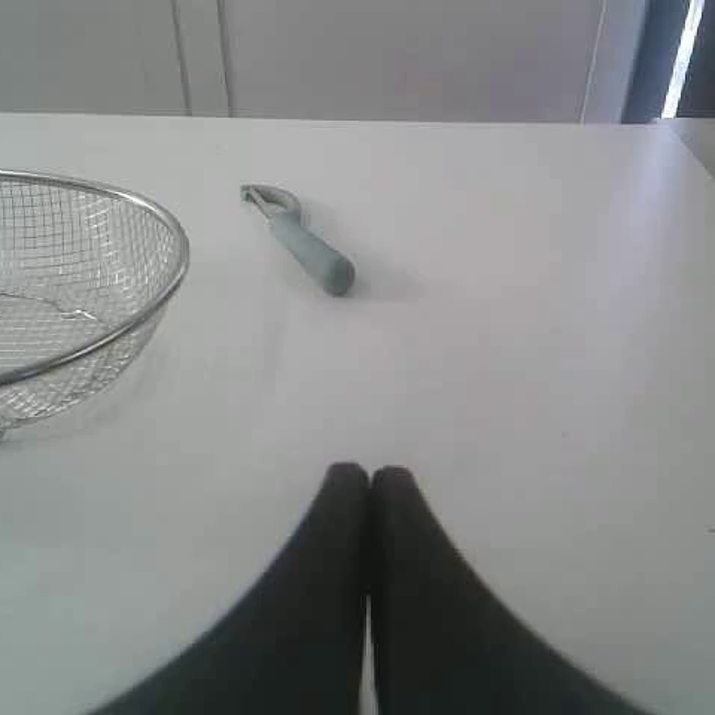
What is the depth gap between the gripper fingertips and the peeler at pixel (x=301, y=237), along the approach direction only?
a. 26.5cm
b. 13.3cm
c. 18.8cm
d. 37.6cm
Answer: d.
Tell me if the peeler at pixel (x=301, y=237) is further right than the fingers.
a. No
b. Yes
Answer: a.
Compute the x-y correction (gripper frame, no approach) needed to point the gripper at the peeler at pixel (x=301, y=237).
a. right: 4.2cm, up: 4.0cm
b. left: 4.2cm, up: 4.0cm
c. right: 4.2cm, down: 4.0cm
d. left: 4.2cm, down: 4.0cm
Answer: d.
